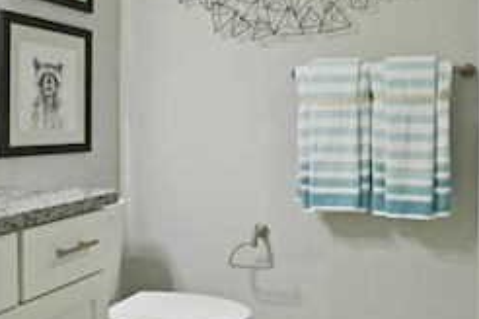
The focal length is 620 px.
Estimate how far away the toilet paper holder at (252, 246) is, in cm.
250.6
